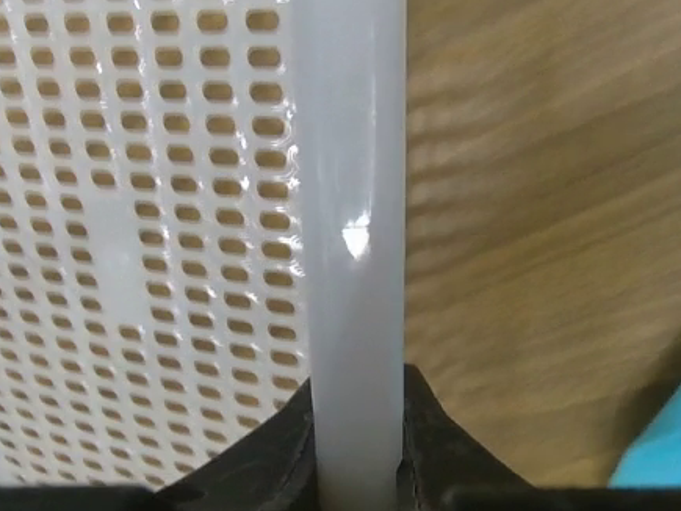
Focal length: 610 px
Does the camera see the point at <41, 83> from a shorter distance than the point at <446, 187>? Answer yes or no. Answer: no
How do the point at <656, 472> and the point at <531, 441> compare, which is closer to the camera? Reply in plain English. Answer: Looks like the point at <656, 472>.
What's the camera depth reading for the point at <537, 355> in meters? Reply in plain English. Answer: 0.18 metres, roughly.
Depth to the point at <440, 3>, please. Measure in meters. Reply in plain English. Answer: I'd say 0.16 metres.
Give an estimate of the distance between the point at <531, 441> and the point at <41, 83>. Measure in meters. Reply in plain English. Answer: 0.20 metres or so.
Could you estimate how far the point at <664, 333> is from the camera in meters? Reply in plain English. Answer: Around 0.16 metres.
